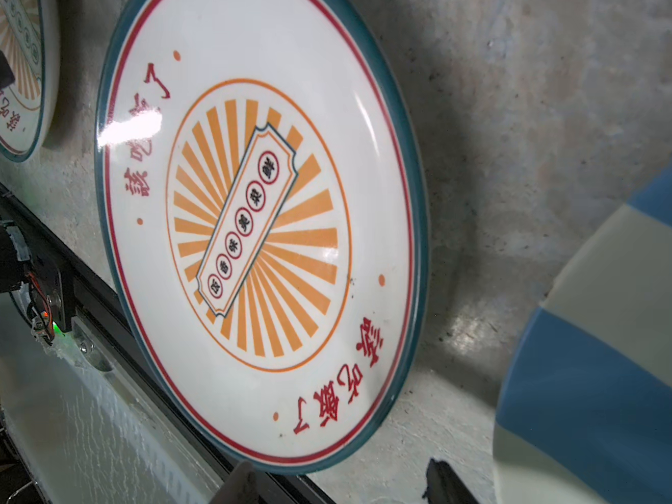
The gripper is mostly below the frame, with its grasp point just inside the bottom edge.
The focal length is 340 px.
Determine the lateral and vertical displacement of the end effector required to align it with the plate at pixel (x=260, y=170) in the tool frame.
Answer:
left 0.033 m / up 0.064 m
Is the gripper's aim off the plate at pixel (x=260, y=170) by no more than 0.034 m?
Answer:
nope
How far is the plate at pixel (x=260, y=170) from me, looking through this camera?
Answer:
0.145 m
